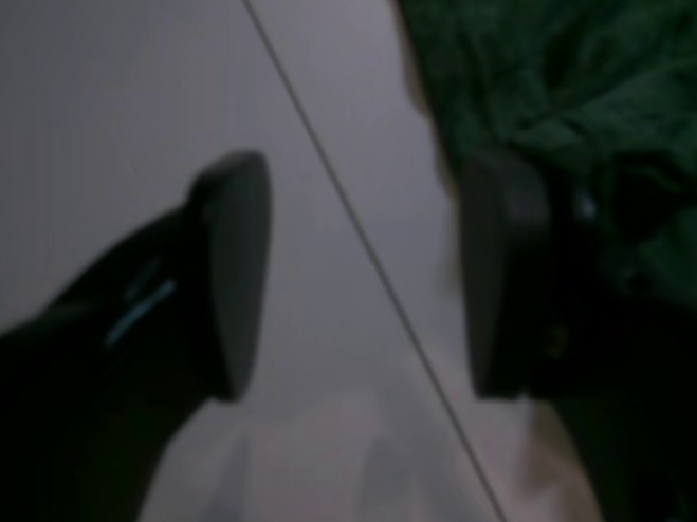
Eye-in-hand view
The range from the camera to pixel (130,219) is 7.8 in.
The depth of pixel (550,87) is 7.8 in.
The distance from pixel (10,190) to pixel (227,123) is 3.0 in.
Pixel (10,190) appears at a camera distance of 7.8 in.
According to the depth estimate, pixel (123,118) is 7.9 in from the camera.
